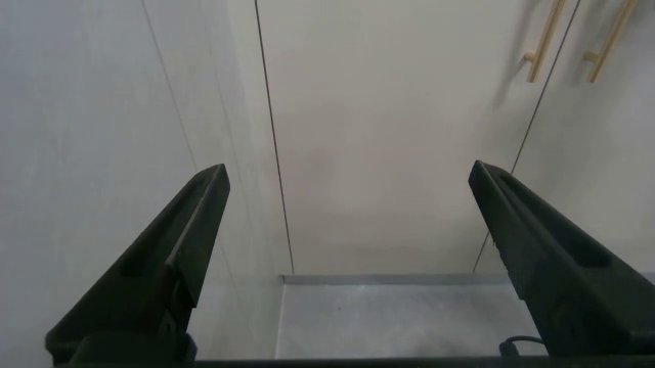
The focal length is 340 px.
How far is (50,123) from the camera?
14.9 cm

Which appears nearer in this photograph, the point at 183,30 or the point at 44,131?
the point at 44,131

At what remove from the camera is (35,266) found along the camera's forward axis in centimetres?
14.4

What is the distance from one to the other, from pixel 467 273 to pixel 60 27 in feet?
2.548

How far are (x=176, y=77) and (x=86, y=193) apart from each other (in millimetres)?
128

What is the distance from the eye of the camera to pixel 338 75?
1.466ft

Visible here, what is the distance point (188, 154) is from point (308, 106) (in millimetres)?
226

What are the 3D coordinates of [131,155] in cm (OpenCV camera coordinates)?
(-12.2, -2.0, 20.7)

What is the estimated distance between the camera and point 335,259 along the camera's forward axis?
68.7cm

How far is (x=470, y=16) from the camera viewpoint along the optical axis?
40.7 cm

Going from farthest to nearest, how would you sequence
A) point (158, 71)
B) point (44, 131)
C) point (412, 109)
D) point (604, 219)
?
point (604, 219) > point (412, 109) > point (158, 71) > point (44, 131)

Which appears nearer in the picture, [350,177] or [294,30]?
[294,30]

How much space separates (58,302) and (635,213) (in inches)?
33.25

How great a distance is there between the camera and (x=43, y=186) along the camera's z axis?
0.146 metres

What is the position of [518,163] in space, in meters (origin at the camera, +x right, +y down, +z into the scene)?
(0.319, -0.043, 0.552)

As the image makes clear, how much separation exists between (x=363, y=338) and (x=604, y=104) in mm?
619

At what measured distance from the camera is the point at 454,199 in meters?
0.598

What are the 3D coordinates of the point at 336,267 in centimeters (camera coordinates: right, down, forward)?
(2.1, 16.6, 70.3)

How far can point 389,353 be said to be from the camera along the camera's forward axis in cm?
73.0

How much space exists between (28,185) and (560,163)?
0.662 metres

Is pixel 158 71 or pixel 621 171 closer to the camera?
pixel 158 71

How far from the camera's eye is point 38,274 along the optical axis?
0.146 meters

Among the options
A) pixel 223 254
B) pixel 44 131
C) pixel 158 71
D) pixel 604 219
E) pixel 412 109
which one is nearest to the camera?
pixel 44 131
